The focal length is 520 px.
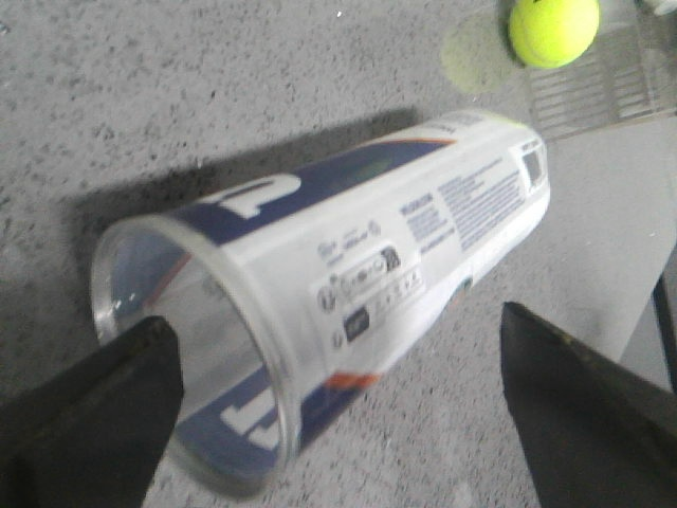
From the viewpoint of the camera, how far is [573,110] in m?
0.530

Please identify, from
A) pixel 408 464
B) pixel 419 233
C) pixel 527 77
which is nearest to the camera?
pixel 419 233

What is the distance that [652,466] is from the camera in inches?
2.59

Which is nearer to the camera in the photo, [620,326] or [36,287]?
[36,287]

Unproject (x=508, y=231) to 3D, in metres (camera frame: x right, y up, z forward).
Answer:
(0.069, 0.000, 0.211)

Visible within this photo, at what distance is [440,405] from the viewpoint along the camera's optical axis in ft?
0.932

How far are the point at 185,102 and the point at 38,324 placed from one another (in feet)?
0.290

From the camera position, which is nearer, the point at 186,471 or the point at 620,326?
the point at 186,471

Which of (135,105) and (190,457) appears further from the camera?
(135,105)

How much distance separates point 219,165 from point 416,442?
171mm

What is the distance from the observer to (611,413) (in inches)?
2.91

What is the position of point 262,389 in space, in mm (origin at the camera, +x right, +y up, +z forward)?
(-26, -54, 176)

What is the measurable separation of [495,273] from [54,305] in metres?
0.279

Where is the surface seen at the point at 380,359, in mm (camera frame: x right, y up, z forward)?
(11, -36, 145)

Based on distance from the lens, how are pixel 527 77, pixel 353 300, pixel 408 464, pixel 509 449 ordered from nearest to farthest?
pixel 353 300
pixel 408 464
pixel 509 449
pixel 527 77

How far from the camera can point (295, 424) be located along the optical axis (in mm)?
117

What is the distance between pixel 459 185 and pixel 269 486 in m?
0.116

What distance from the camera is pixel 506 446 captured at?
33.4cm

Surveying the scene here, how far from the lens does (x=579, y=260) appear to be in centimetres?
48.8

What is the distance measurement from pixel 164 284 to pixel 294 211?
5.1cm

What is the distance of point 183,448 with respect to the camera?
147 mm

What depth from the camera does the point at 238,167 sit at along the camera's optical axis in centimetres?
20.1

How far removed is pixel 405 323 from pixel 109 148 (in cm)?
10.6
